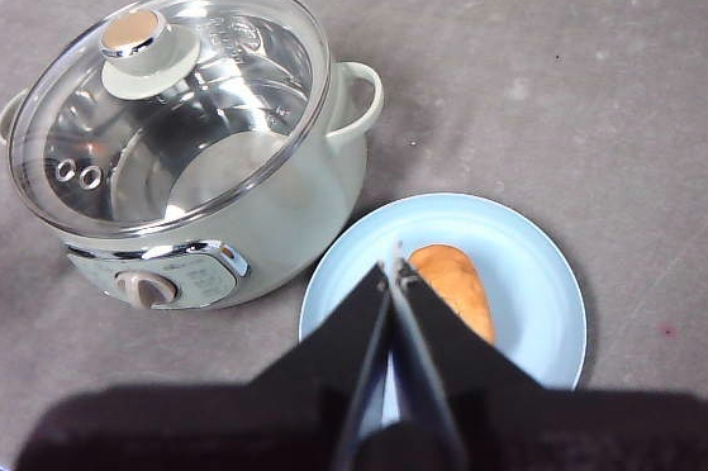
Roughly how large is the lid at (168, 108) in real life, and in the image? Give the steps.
Real span ~ 23.1 cm
Opposite edges: (27, 203), (311, 14)
Span in pixels = sqrt((311 - 27)**2 + (203 - 14)**2) = 341 px
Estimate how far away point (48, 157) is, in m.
0.414
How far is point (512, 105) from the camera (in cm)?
53.6
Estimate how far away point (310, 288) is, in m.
0.433
